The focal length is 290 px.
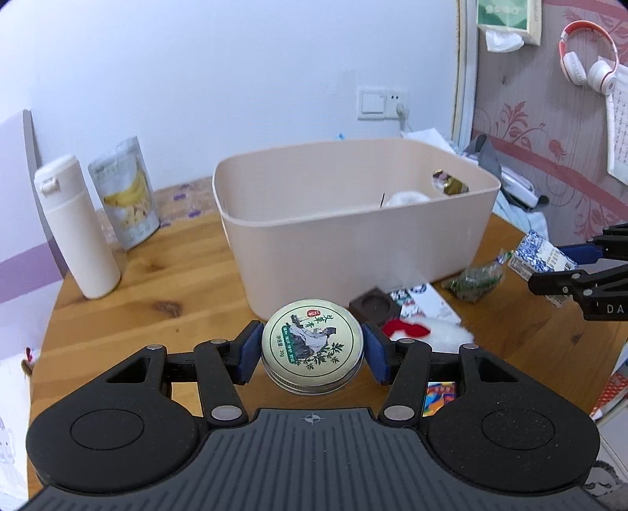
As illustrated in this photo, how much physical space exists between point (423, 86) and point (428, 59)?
92 millimetres

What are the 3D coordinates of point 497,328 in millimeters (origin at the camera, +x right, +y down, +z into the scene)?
(191, 73, 253)

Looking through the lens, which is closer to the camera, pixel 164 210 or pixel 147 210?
pixel 147 210

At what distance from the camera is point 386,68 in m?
0.645

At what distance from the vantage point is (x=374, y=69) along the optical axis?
0.636 metres

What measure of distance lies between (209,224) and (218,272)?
13.0 cm

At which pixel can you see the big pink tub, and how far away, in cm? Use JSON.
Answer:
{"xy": [353, 240], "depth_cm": 22.0}

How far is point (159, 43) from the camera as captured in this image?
1.348ft

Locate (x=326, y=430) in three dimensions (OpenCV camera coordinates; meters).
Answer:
(0.003, 0.037, 0.055)

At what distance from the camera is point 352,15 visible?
52.7 centimetres

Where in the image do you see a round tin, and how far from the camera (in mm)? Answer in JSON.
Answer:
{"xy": [312, 346], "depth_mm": 128}

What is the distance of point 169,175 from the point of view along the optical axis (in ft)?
1.903

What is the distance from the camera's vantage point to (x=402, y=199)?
377mm

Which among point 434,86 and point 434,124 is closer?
point 434,86

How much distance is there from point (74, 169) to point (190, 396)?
0.871 feet

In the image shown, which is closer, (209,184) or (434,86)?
(209,184)

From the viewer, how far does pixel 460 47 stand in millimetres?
667

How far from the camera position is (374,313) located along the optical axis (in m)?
0.228

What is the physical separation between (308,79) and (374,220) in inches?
21.38
